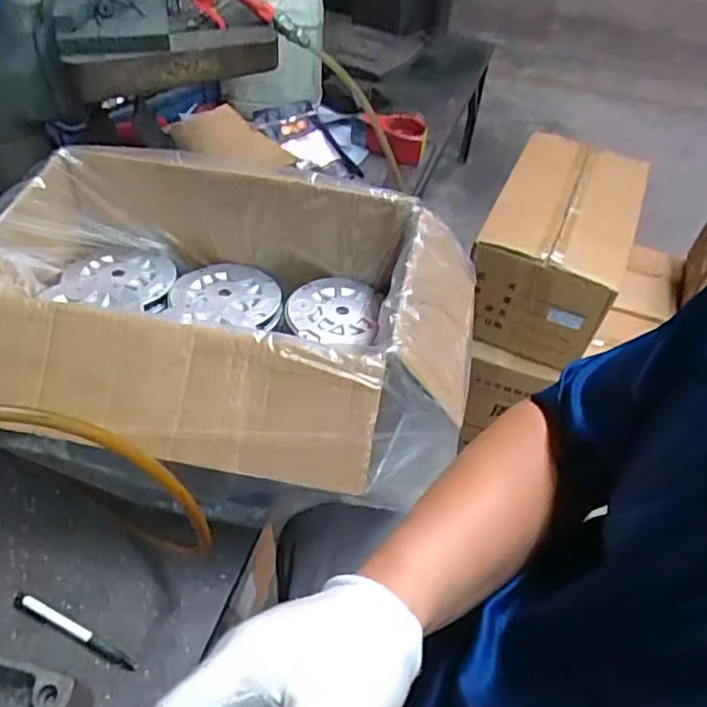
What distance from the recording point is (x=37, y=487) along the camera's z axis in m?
0.69

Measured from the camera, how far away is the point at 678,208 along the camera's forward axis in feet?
6.13

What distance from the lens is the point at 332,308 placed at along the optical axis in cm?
76.2

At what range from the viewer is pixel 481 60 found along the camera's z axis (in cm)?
188.3

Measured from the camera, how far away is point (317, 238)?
72.3 centimetres

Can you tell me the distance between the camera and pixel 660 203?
6.048 feet

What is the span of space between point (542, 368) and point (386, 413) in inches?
25.62

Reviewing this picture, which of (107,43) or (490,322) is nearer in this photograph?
(107,43)

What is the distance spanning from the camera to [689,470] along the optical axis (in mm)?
259

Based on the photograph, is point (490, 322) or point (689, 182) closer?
point (490, 322)

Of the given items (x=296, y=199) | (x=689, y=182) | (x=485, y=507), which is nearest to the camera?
(x=485, y=507)

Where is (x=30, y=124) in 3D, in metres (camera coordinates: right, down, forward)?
(-0.410, -0.291, 0.783)

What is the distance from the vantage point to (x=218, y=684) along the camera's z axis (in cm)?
24.2

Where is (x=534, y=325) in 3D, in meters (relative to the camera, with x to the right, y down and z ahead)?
(0.314, -0.049, 1.074)

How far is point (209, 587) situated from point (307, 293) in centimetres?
35.8

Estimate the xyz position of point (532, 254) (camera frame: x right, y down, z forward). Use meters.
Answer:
(0.304, -0.168, 1.050)

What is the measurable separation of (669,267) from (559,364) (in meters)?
0.41

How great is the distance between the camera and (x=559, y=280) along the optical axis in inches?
39.87

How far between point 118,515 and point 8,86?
51.0 cm

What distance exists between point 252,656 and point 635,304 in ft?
3.98

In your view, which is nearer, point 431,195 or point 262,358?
point 262,358

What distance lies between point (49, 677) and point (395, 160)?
91.7 centimetres

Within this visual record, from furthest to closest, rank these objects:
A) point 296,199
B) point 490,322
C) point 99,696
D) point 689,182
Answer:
point 689,182
point 490,322
point 296,199
point 99,696
